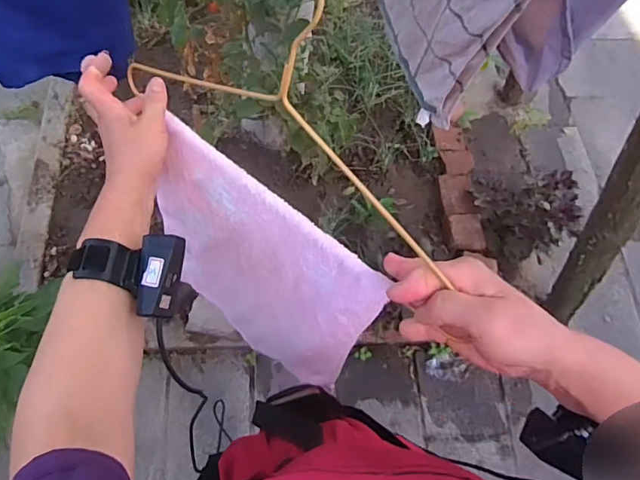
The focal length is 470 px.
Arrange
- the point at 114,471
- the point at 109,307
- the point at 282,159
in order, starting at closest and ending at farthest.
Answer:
the point at 114,471, the point at 109,307, the point at 282,159

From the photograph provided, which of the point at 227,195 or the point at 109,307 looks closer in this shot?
the point at 109,307

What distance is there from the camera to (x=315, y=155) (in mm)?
1411

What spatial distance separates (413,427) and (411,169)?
799 millimetres

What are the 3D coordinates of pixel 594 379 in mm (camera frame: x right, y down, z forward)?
(179, 93, 342)

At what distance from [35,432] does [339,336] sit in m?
0.273

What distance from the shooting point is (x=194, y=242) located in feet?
1.962

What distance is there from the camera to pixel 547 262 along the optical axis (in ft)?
5.275

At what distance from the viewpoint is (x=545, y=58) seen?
569 mm

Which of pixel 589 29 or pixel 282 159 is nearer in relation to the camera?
pixel 589 29

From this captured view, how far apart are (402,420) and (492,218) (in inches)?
26.45

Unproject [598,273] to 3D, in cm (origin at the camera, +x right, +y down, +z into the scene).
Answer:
(64.3, 7.8, 120.5)

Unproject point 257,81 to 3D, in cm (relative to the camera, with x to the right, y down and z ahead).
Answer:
(-14.5, -35.2, 102.1)

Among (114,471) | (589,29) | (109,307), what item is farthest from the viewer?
(589,29)

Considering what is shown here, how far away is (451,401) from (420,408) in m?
0.092

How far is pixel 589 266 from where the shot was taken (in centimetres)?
118.9

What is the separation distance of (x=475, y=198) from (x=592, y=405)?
1.270 meters

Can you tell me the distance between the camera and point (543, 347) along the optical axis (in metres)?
0.327

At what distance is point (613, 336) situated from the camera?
1578 millimetres

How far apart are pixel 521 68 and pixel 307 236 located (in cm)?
37.7

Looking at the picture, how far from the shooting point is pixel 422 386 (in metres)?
1.428

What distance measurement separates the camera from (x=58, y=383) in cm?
32.4

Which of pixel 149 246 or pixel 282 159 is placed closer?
pixel 149 246
